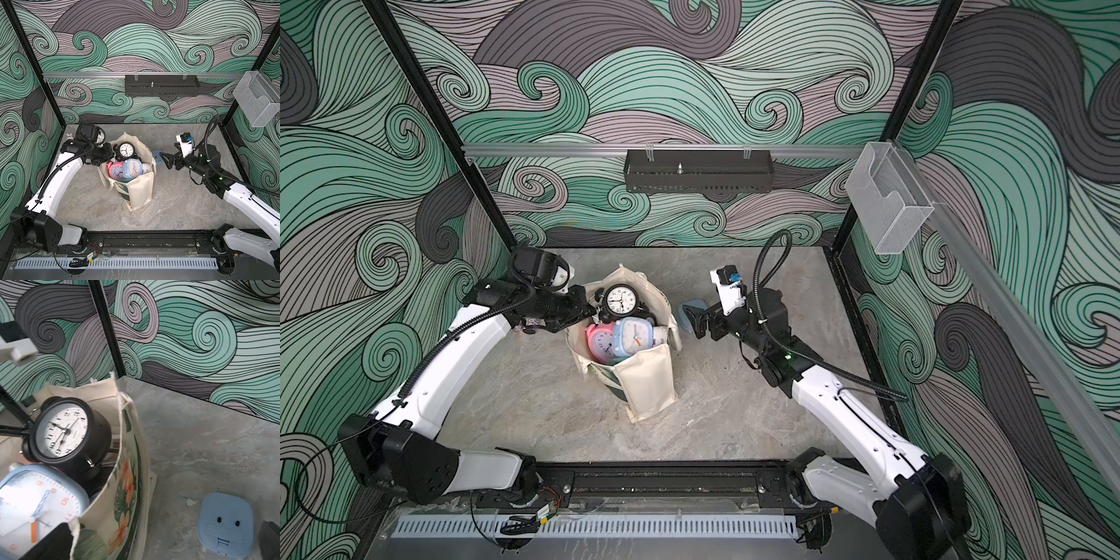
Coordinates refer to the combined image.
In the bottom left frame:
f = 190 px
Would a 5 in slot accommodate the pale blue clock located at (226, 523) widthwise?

yes

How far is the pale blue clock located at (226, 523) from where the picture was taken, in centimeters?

about 32.4 cm

